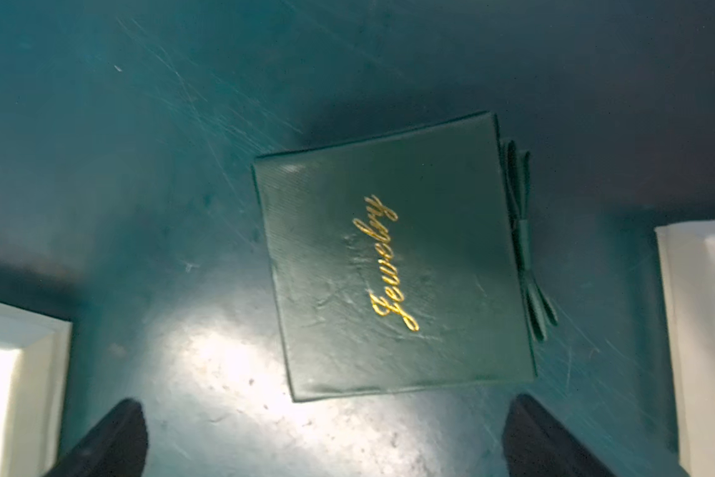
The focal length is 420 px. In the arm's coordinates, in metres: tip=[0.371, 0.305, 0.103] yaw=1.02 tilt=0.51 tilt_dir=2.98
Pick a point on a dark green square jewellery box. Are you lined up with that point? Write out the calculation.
Dark green square jewellery box: pixel (413, 304)
Where the gripper would land: (361, 351)
Gap right in the picture ≈ 0.018 m
Gap up in the picture ≈ 0.017 m
Picture right, in the arm's axes = (cos(yaw), sin(yaw)) = (cos(1.02), sin(1.02)) = (0.523, 0.852)
Picture up, in the arm's axes = (-sin(yaw), cos(yaw)) = (-0.852, 0.523)
Move = gap right · picture right + gap up · picture up = 0.018 · (0.523, 0.852) + 0.017 · (-0.852, 0.523) = (-0.005, 0.024) m
New position = tip + move = (0.371, 0.305) + (-0.005, 0.024) = (0.366, 0.329) m
Distance to move = √((-0.005)² + 0.024²) = 0.025 m
Lined up (within 0.02 m)? 0.025 ≥ 0.02, so no
